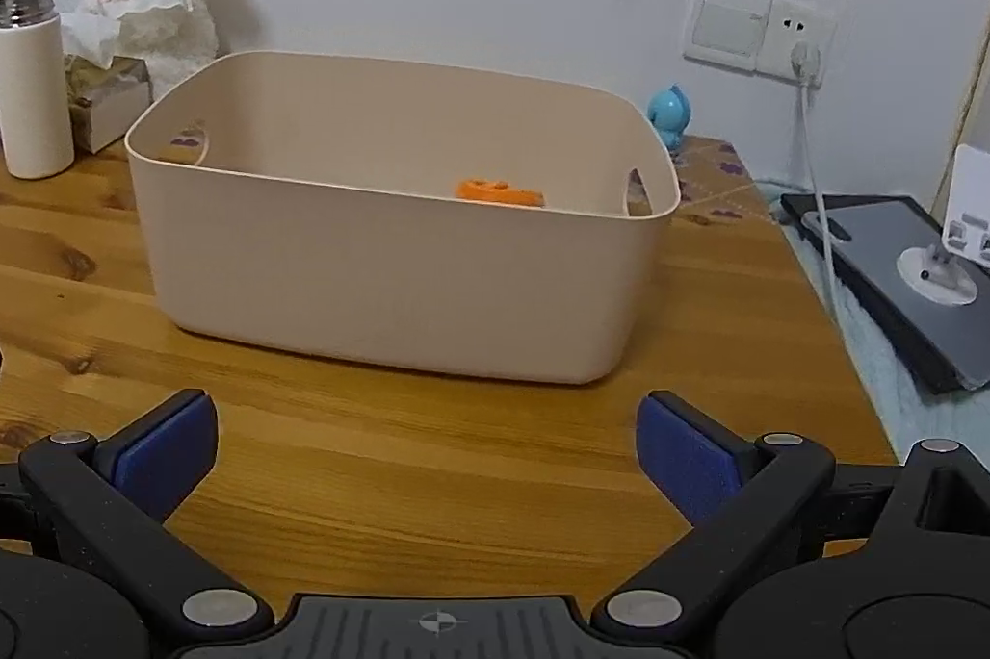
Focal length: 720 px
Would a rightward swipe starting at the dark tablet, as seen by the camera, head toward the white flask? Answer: No.
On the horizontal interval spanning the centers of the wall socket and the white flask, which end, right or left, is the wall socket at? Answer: Right.
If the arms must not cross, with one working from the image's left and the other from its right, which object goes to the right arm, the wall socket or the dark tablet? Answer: The dark tablet.
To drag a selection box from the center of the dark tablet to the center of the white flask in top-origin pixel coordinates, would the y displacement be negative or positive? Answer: Negative.
